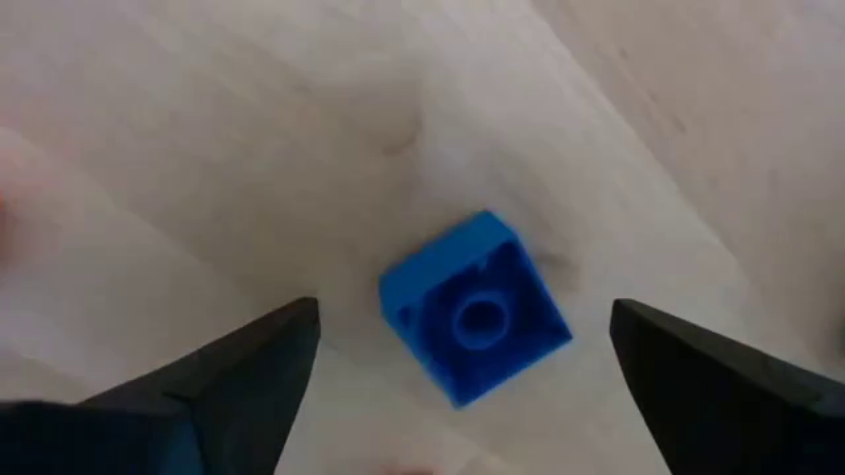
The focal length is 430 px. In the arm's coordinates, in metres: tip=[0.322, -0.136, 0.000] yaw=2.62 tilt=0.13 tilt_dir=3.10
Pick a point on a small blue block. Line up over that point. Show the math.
Small blue block: at (473, 317)
Where the gripper would land: (466, 311)
Gap right in the picture: about -0.001 m
Gap up in the picture: about 0.005 m
Picture right, in the arm's axes = (cos(yaw), sin(yaw)) = (cos(2.62), sin(2.62)) = (-0.867, 0.498)
Picture up, in the arm's axes = (-sin(yaw), cos(yaw)) = (-0.498, -0.867)
Move = gap right * picture right + gap up * picture up = -0.001 * (-0.867, 0.498) + 0.005 * (-0.498, -0.867) = (-0.002, -0.005) m
Goal = tip + move = (0.322, -0.136) + (-0.002, -0.005) = (0.320, -0.141) m
Distance to move = sqrt((-0.002)^2 + (-0.005)^2) = 0.005 m
Lined up already (within 0.02 m)? 0.005 < 0.02, so yes
